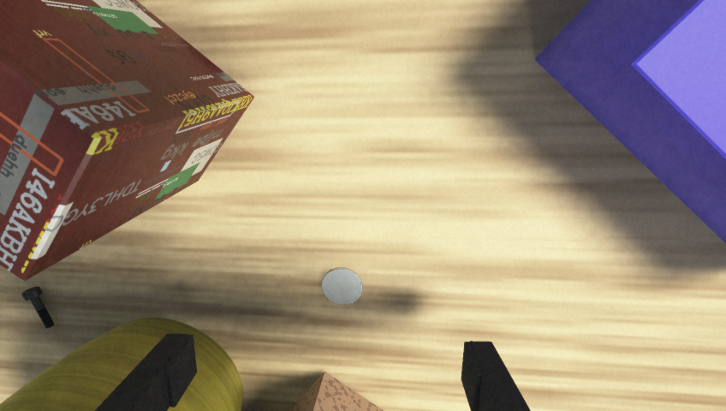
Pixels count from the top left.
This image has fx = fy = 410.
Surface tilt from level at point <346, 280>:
0 degrees
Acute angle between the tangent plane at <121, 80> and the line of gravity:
0 degrees
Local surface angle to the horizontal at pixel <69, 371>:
87 degrees
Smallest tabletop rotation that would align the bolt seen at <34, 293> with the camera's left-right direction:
77 degrees
